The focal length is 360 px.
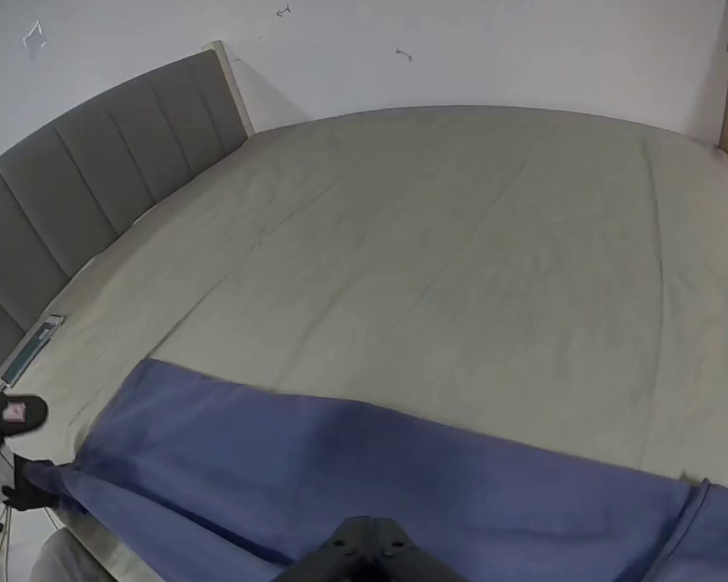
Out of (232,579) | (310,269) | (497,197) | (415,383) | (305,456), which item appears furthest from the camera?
(497,197)

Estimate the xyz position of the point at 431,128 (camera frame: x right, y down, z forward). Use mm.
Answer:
(149, -375, 781)

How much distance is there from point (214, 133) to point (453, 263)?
39.53 inches

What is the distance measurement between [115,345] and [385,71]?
1.00 m

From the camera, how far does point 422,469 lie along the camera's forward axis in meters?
0.21

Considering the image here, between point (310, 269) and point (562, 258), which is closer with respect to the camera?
point (562, 258)

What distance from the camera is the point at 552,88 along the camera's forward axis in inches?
32.60

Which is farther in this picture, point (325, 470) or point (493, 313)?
point (493, 313)

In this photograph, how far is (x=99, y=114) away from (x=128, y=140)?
0.365ft

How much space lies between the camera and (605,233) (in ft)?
1.23

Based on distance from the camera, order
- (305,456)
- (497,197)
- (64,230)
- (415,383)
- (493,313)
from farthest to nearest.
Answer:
1. (64,230)
2. (497,197)
3. (493,313)
4. (415,383)
5. (305,456)

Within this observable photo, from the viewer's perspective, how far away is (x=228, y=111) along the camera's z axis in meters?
1.09

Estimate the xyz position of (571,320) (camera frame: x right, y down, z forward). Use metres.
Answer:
(0.180, 0.018, 0.285)

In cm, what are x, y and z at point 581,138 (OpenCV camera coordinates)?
(44.2, -34.0, 64.4)

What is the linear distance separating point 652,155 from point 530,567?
2.585 feet

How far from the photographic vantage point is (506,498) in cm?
17.9

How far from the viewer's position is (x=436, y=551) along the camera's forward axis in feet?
0.53

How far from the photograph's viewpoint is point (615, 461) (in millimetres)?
184

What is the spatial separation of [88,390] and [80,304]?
28.9cm

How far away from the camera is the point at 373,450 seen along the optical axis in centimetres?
22.3

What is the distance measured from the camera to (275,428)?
0.25m

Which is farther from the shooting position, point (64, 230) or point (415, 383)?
point (64, 230)

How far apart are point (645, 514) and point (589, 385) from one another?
0.348 feet
